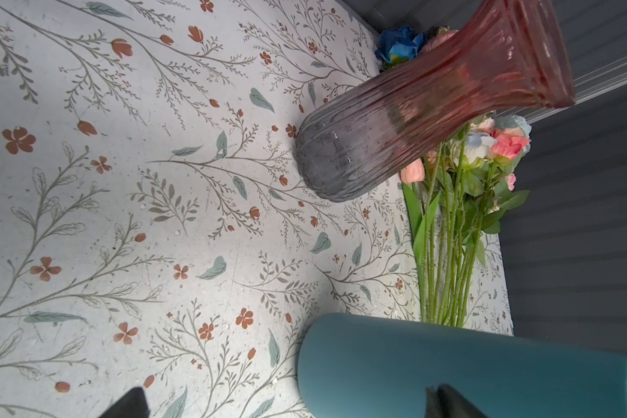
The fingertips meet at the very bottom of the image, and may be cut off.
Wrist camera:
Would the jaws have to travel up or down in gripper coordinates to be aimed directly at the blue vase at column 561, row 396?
Down.
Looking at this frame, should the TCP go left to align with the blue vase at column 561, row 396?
Nope.
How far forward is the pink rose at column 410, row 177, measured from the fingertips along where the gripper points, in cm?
About 36.8 centimeters.
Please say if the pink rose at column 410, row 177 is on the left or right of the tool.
Right.
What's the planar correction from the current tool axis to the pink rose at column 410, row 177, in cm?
Right: 18.9 centimeters; down: 3.2 centimeters.
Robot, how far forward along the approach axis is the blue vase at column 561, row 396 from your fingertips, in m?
About 0.028 meters.
